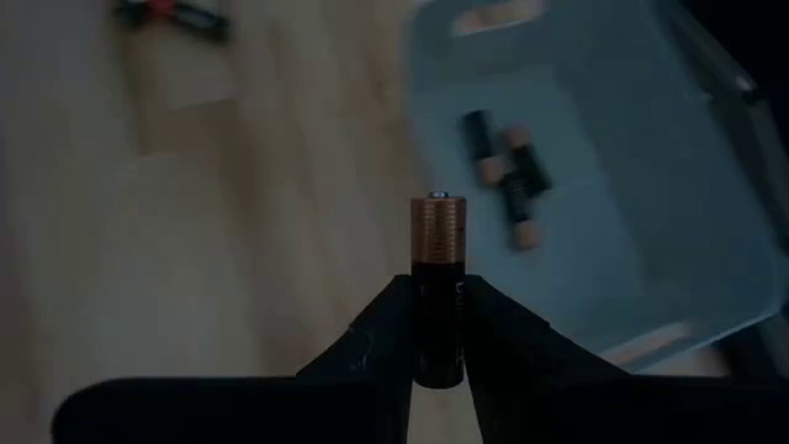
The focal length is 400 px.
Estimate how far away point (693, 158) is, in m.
0.205
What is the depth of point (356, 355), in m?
0.063
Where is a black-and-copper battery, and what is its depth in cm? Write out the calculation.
Location: (438, 284)
Edges: (438, 196), (438, 389)
Size in pixels = 389 - 196 = 193 px
Actual size ~ 4.7 cm
Depth = focal length * actual size / size in pixels = 400 * 4.7 / 193 = 9.7 cm
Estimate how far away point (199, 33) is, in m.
0.258
